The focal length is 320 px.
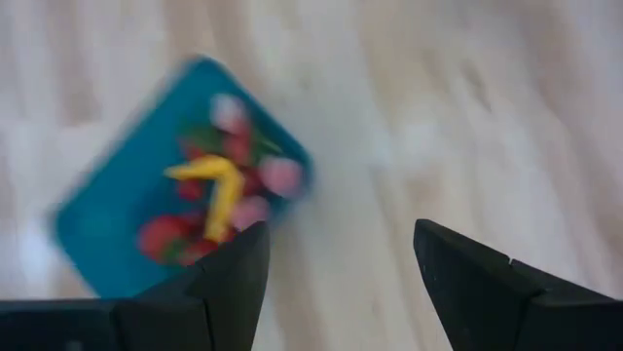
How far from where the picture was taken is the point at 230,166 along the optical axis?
0.262 meters

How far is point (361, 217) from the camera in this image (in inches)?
10.63

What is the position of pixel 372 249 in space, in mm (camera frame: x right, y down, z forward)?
(50, 61, 267)

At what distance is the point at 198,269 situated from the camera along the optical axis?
0.070 meters

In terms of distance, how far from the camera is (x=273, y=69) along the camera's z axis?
290 millimetres

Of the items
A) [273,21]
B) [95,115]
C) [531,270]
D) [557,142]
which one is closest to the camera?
[531,270]

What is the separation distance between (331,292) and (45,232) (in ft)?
0.981

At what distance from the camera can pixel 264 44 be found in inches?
11.54

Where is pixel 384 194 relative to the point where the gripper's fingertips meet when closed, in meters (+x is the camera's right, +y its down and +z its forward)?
(0.051, -0.004, 0.158)

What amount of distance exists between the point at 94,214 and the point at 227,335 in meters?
0.242

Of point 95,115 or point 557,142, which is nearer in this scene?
point 557,142

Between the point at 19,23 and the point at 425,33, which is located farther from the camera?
the point at 19,23

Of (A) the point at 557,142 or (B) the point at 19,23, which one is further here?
(B) the point at 19,23

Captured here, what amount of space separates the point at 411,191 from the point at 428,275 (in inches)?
6.94

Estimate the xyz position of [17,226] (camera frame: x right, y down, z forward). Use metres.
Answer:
(-0.310, 0.052, 0.328)

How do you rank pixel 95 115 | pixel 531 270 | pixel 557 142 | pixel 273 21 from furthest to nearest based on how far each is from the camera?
pixel 95 115 → pixel 273 21 → pixel 557 142 → pixel 531 270

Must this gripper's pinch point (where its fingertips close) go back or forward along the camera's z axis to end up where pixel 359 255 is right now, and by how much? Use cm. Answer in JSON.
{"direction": "forward", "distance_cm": 15.9}

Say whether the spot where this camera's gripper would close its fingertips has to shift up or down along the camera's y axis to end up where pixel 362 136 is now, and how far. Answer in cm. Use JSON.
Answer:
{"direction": "up", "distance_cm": 5.3}

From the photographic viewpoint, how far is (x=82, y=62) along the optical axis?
325 mm

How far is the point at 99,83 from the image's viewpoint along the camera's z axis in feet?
1.051

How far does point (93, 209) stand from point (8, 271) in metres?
0.176

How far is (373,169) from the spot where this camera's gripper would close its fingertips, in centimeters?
16.8

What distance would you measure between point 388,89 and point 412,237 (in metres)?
0.127

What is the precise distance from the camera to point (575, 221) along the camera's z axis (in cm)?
24.2

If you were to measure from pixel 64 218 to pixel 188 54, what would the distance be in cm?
17.9

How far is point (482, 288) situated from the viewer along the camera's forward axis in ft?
0.230

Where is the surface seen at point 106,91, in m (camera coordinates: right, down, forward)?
(-0.210, -0.087, 0.319)
